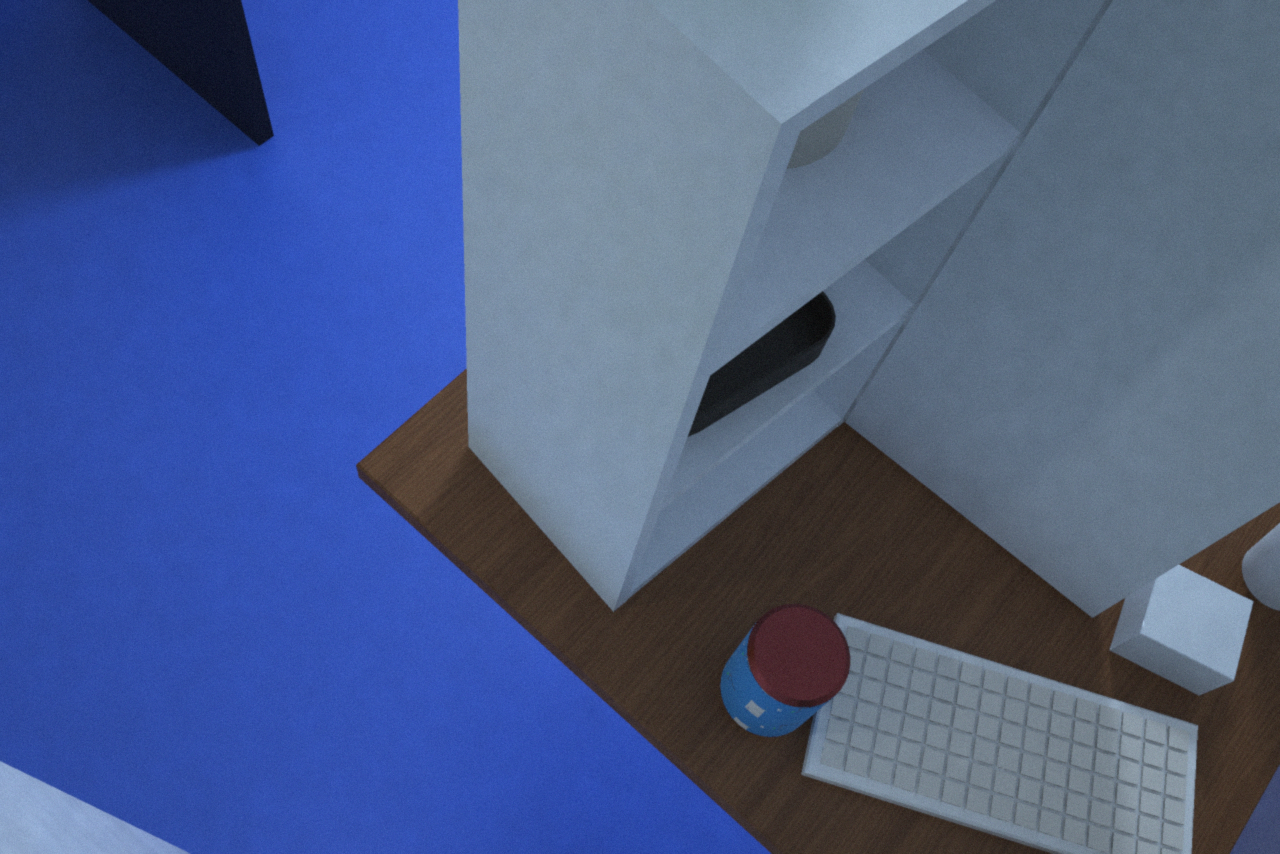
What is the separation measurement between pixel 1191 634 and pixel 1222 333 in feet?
1.102

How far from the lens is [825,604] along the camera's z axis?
37.02 inches

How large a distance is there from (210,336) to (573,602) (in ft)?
4.375

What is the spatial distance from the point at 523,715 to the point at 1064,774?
105.4cm

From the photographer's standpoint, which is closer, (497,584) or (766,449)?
(497,584)

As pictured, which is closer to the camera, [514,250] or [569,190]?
[569,190]

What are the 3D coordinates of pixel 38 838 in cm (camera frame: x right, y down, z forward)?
(-37.1, 25.4, 71.1)

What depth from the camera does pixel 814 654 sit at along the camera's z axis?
2.643ft

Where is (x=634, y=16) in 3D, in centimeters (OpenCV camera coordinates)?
(-0.2, -15.4, 43.3)

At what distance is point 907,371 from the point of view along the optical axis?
90.5 centimetres

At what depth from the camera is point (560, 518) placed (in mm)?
880

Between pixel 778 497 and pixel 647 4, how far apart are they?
60.6 cm

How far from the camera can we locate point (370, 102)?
228.1cm

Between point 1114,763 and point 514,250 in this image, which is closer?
point 514,250

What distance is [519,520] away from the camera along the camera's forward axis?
940mm

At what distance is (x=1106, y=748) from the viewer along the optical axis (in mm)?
898

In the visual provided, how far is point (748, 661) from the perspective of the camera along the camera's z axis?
2.630 feet
